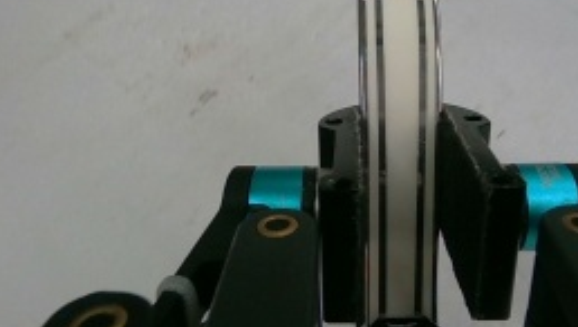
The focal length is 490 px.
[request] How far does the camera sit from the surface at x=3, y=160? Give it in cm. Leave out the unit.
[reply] 23.3
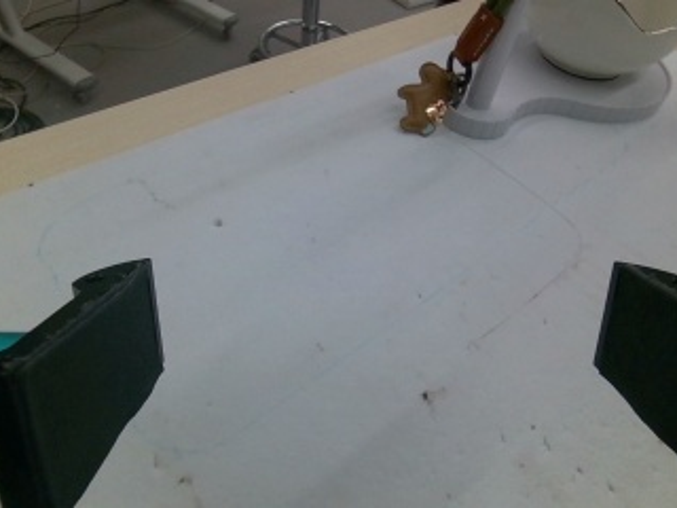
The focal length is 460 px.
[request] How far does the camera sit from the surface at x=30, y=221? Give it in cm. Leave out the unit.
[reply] 26.9
